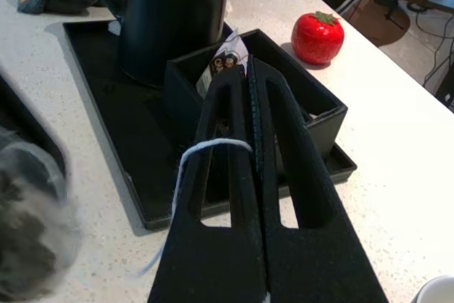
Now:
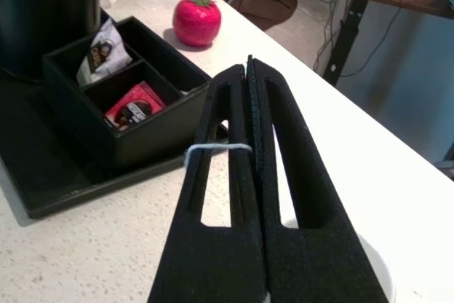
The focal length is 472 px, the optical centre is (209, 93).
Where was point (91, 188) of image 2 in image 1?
[207, 205]
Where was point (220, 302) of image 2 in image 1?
on the gripper
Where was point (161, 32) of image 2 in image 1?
[278, 46]
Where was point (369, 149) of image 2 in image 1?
out of view
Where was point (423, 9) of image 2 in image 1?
out of view
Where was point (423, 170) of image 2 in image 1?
out of view
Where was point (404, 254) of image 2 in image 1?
out of view
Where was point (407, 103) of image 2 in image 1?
out of view
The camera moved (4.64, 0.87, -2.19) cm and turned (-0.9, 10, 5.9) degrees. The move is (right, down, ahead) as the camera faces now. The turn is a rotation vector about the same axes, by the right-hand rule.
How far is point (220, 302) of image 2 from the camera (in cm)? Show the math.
In image 1: it moves with the camera, so can't triangulate
Depth ≈ 6.7 cm
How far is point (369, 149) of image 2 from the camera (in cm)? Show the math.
In image 1: out of view, so can't triangulate
Depth ≈ 59.4 cm
